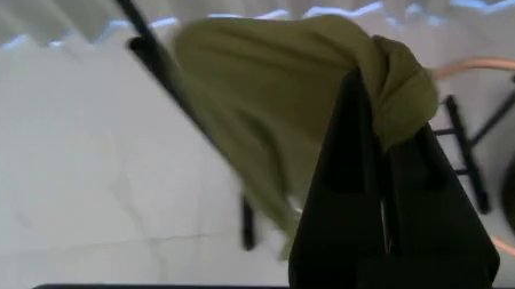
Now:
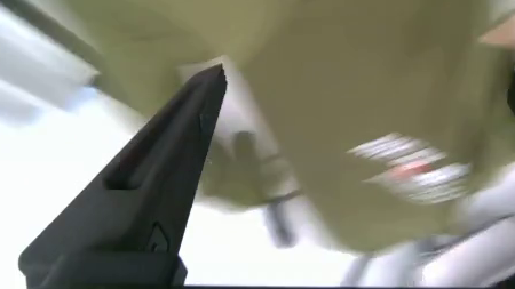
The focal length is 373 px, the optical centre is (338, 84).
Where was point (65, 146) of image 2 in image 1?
[70, 69]
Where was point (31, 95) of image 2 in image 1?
[58, 10]
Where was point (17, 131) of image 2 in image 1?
[31, 38]
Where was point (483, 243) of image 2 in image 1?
out of view
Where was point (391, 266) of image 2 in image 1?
out of view
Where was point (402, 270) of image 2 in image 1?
out of view
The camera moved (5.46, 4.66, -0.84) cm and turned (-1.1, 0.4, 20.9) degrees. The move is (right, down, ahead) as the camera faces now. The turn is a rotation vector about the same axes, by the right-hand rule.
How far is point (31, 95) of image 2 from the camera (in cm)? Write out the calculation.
Match in image 1: (58, 10)
Lens distortion: too large to triangulate
Estimated depth: about 127.7 cm
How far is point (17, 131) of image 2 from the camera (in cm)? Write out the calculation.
Match in image 1: (31, 38)
Lens distortion: too large to triangulate
Estimated depth: about 137.3 cm
